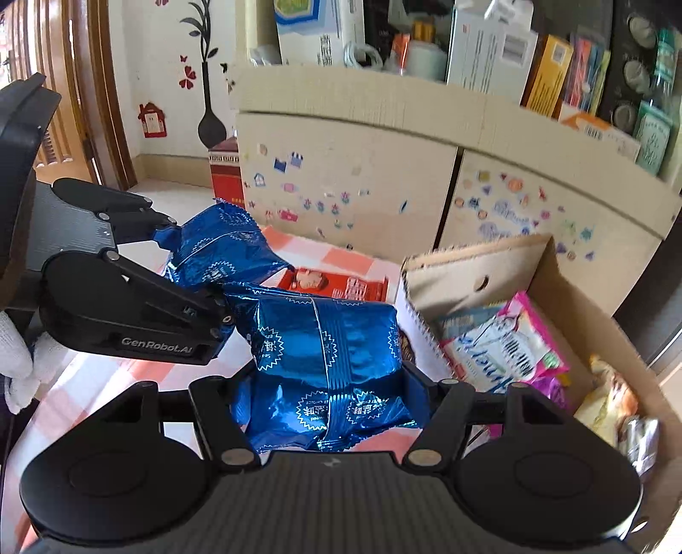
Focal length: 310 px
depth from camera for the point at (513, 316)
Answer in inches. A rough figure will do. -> 8in
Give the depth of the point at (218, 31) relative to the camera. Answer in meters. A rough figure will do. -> 0.67m
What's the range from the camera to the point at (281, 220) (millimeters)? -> 418mm
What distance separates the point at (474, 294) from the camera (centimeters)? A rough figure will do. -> 28cm
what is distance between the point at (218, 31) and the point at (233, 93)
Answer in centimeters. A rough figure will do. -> 69cm
